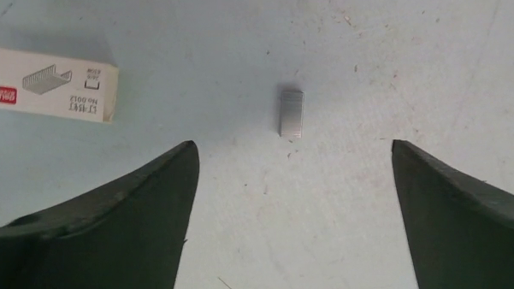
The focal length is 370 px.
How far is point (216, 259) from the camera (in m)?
0.222
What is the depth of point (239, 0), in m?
0.207
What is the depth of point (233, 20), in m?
0.208
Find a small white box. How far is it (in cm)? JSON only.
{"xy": [44, 84], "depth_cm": 18.1}
